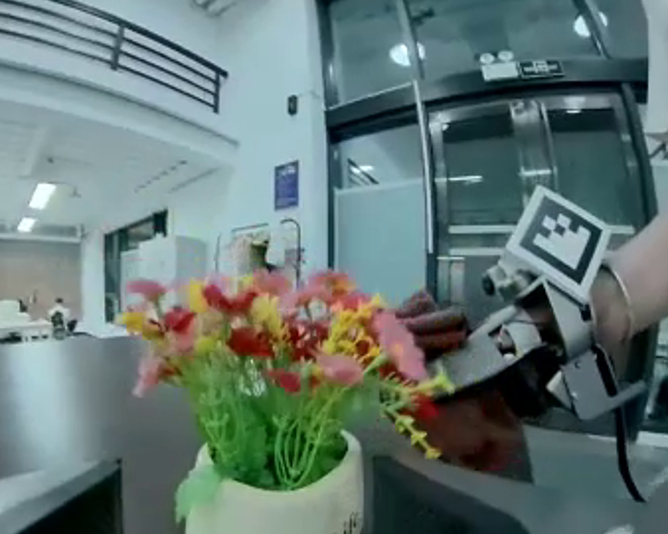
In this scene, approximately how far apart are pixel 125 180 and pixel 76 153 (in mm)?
1071

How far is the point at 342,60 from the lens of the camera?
3297 mm

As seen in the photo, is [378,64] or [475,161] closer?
[475,161]

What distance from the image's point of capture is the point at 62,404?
0.997ft

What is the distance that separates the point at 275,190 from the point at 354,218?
0.831 meters

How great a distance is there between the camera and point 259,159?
10.277 feet

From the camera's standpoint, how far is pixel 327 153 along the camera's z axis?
3112 millimetres

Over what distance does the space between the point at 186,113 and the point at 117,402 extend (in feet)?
10.323

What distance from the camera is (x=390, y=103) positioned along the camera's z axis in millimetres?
2786

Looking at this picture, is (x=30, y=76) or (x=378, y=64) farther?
(x=378, y=64)

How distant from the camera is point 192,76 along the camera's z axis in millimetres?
3083

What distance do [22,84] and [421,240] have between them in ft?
11.451

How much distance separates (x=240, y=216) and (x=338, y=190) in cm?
109.5

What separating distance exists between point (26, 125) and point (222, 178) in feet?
7.310

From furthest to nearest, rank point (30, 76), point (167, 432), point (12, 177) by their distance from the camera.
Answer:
point (12, 177) > point (30, 76) > point (167, 432)

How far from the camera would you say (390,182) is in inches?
113.34

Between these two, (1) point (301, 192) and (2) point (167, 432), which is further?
(1) point (301, 192)

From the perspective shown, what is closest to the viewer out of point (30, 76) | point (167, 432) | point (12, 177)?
point (167, 432)

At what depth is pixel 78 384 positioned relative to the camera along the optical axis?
1.308 feet

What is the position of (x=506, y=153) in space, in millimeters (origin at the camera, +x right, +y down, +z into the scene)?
(1410, -927, 2367)

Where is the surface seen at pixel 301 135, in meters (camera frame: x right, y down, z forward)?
(-0.279, -1.308, 2.923)

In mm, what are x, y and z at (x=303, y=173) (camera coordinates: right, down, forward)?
(-270, -905, 2876)

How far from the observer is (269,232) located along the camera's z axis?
8.578 ft
